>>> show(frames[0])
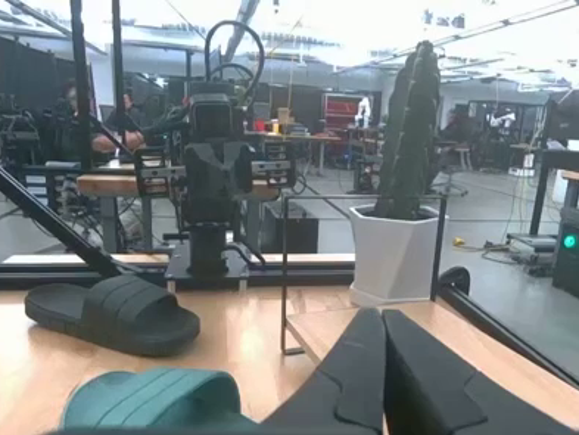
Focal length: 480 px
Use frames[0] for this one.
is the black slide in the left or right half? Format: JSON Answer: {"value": "left"}
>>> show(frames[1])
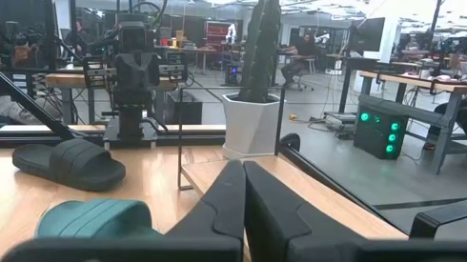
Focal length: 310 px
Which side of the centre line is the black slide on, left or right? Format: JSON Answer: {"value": "left"}
